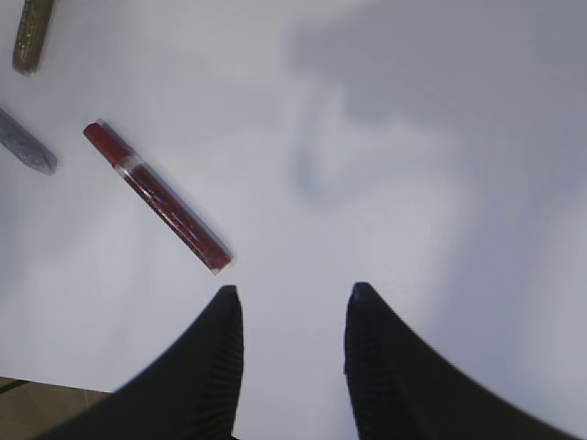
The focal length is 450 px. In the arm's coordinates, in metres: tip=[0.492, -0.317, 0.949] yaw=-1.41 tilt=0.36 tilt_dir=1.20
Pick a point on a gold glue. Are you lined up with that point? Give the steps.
Gold glue: at (32, 31)
Where the gripper would land: (367, 184)
Error right in the picture: about -0.226 m
Error up in the picture: about 0.091 m
Picture right, in the arm's axes = (cos(yaw), sin(yaw)) = (cos(-1.41), sin(-1.41)) = (0.160, -0.987)
Picture up, in the arm's axes = (-sin(yaw), cos(yaw)) = (0.987, 0.160)
Move = error right * picture right + error up * picture up = -0.226 * (0.160, -0.987) + 0.091 * (0.987, 0.160) = (0.054, 0.238) m
Goal = tip + move = (0.492, -0.317) + (0.054, 0.238) = (0.546, -0.079) m
Length of the move = sqrt(0.054^2 + 0.238^2) = 0.244 m
Lined up (within 0.02 m)? 0.244 >= 0.02, so no
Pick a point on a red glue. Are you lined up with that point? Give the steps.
Red glue: at (158, 196)
Where the gripper would land: (367, 184)
Error right in the picture: about -0.136 m
Error up in the picture: about -0.014 m
Picture right, in the arm's axes = (cos(yaw), sin(yaw)) = (cos(-1.41), sin(-1.41)) = (0.160, -0.987)
Picture up, in the arm's axes = (-sin(yaw), cos(yaw)) = (0.987, 0.160)
Move = error right * picture right + error up * picture up = -0.136 * (0.160, -0.987) + (-0.014) * (0.987, 0.160) = (-0.036, 0.132) m
Goal = tip + move = (0.492, -0.317) + (-0.036, 0.132) = (0.456, -0.185) m
Length of the move = sqrt((-0.036)^2 + 0.132^2) = 0.137 m
Lined up (within 0.02 m)? 0.137 >= 0.02, so no
